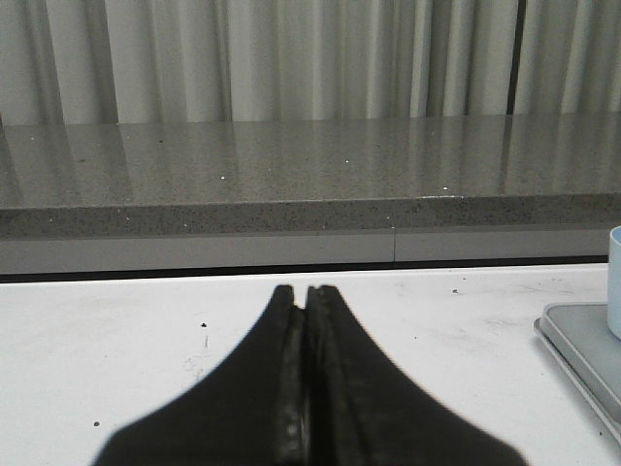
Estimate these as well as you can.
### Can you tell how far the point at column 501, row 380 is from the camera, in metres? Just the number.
0.400

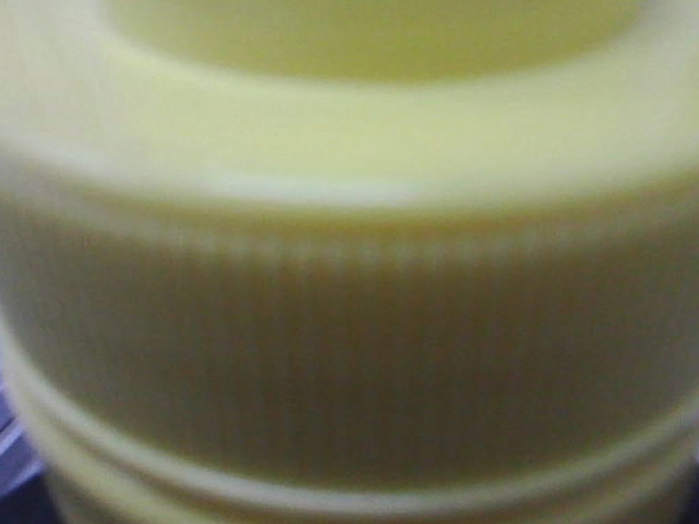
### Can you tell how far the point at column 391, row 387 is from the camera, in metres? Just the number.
0.061

